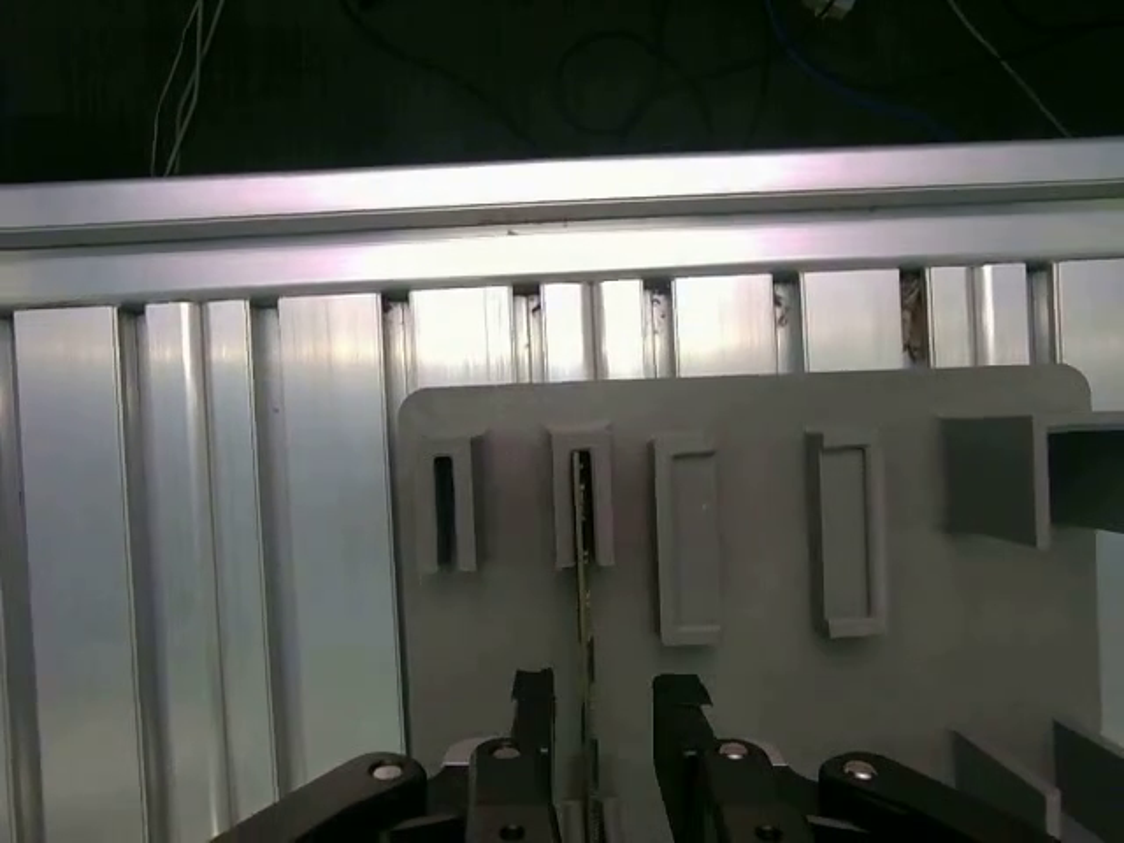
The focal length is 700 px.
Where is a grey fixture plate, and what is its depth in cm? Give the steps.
Location: (798, 575)
Edge pixels: (401, 618), (1094, 593)
Size in the image = sqrt((1094 - 401)^2 + (618 - 593)^2) = 693 px
Physical size ≈ 20.9 cm
Distance from the camera = focal length * physical size / size in the image = 700 * 20.9 / 693 = 21.1 cm
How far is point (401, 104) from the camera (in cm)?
102.6
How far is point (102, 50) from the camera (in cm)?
102.4
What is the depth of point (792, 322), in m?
0.214
